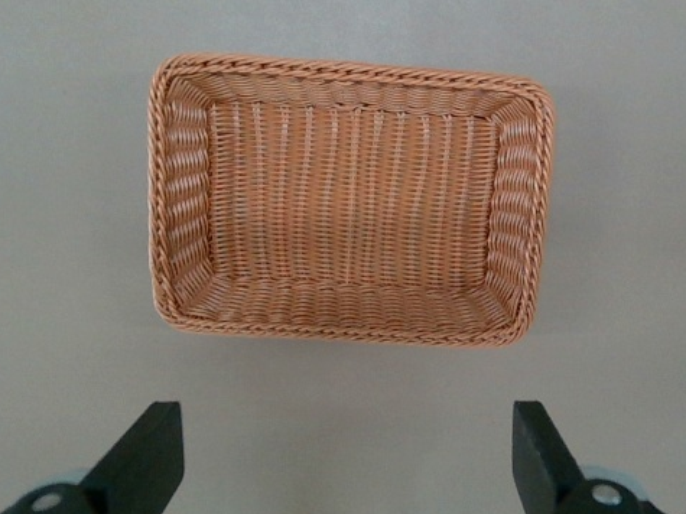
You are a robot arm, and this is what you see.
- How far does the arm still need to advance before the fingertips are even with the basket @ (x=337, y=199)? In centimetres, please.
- 38.0 centimetres.
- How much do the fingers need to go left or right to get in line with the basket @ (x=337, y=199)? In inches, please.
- Approximately 1.4 inches left.
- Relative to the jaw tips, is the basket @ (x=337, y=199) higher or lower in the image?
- In the image, the basket @ (x=337, y=199) appears higher than the jaw tips.
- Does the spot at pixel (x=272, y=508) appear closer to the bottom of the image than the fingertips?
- Yes.
